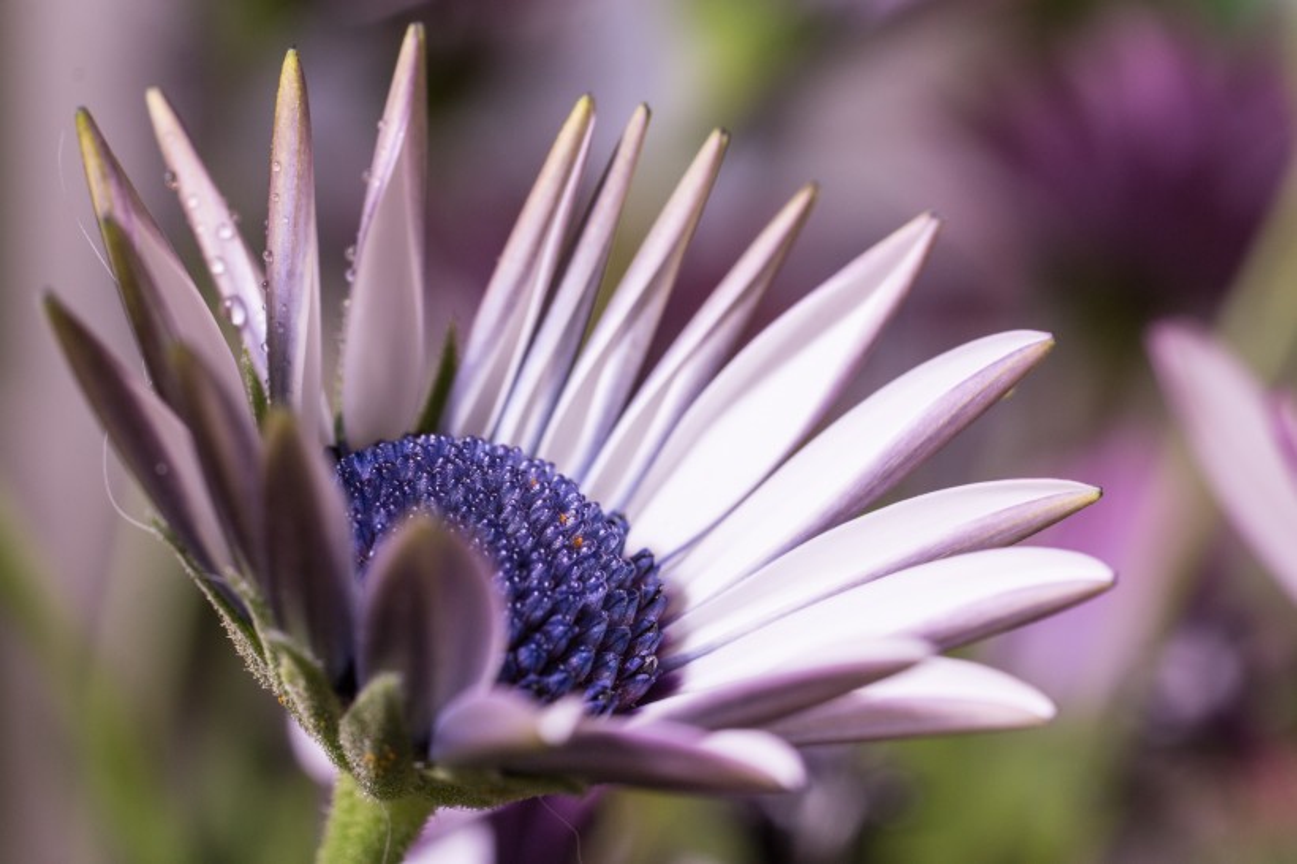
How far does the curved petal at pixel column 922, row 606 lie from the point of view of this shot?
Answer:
Around 7.5 cm.
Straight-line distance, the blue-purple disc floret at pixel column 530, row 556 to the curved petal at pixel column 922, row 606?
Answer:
Close to 2.1 cm.
